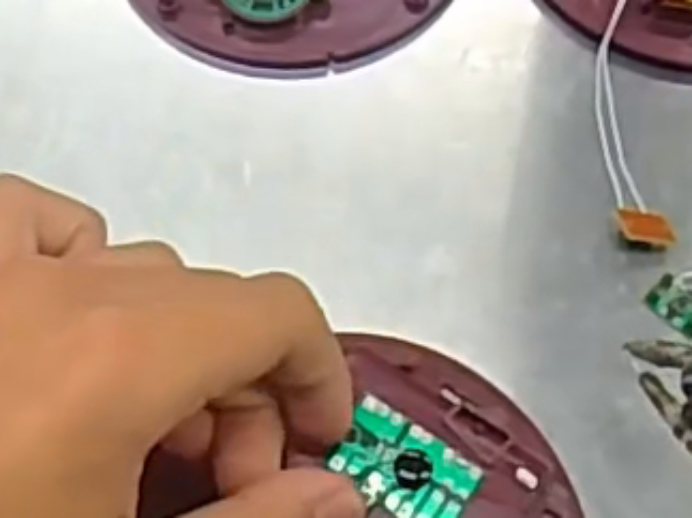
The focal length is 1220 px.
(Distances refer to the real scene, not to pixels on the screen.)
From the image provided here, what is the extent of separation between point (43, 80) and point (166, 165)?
0.166 feet

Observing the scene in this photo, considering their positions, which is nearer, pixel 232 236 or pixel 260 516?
pixel 260 516

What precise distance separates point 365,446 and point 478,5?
0.497ft

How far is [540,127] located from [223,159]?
9.5 centimetres

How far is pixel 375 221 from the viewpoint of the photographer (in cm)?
35.5

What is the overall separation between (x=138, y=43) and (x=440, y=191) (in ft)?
0.348

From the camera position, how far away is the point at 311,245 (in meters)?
0.351

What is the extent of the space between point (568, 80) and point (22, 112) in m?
0.168

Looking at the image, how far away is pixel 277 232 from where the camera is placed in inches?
13.85

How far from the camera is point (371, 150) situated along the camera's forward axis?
1.194ft

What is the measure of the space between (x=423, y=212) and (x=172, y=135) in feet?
0.261

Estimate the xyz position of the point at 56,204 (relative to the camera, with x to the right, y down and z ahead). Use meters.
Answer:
(-0.071, -0.013, 0.296)

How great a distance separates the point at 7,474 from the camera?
219 mm

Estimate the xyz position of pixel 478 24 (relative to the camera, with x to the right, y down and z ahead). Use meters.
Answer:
(0.042, -0.074, 0.382)

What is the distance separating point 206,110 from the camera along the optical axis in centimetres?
36.9

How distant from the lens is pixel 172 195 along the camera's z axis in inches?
14.21

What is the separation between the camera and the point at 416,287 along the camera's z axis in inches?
13.84

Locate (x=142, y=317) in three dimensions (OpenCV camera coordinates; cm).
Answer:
(-3.9, 1.1, 23.6)

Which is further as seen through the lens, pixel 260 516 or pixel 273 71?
pixel 273 71

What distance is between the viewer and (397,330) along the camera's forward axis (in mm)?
347
